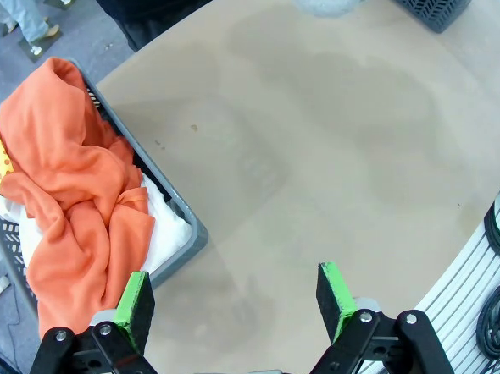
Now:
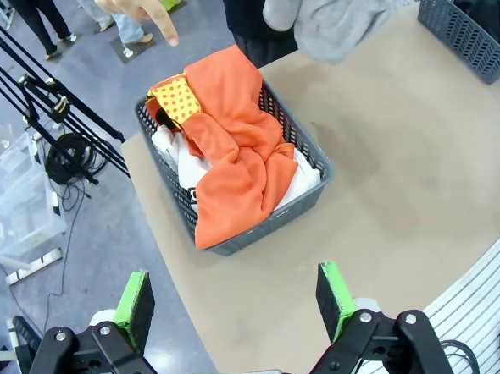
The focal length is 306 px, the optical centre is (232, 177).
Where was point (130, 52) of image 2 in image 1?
[39, 49]
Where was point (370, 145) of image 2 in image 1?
[276, 145]
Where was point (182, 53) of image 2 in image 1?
[90, 39]
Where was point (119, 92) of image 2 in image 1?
hidden
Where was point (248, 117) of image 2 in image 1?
[70, 164]
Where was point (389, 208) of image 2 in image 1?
[310, 233]
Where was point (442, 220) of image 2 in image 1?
[388, 236]
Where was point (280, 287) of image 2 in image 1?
[181, 350]
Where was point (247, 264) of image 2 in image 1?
hidden
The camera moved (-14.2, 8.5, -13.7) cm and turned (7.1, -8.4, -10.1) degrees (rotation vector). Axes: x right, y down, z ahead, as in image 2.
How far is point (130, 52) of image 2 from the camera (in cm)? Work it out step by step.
In image 1: (39, 49)
Lens distortion: too large to triangulate
Depth by eye ~ 206.4 cm
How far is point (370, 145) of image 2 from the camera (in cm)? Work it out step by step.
In image 1: (276, 145)
Lens distortion: too large to triangulate
Depth by eye ~ 54.7 cm
